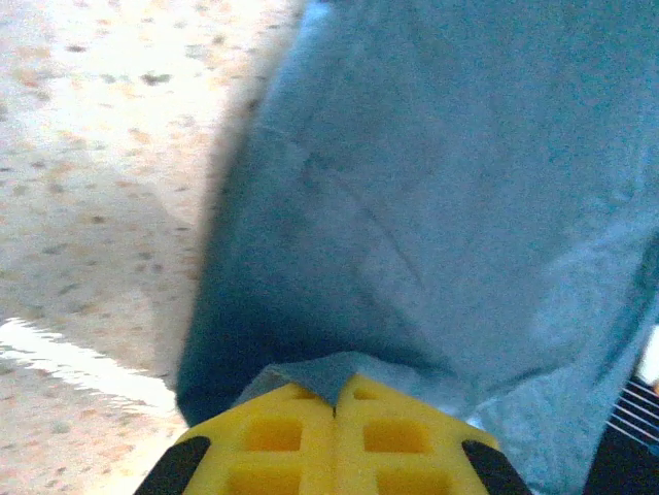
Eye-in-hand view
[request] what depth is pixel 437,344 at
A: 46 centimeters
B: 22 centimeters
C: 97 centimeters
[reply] B: 22 centimeters
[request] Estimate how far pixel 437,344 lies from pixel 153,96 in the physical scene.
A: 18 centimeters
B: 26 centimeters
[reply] A: 18 centimeters
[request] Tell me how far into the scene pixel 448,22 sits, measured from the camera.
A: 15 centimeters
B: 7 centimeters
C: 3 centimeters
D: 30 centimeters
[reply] A: 15 centimeters
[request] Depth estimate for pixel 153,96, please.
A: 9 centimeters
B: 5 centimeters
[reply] A: 9 centimeters
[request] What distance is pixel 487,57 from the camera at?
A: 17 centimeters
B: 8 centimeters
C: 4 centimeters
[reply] A: 17 centimeters
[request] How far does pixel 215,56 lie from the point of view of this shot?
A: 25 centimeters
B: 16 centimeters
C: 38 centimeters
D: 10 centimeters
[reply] D: 10 centimeters
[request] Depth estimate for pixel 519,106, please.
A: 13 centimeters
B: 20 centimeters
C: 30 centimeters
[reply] B: 20 centimeters
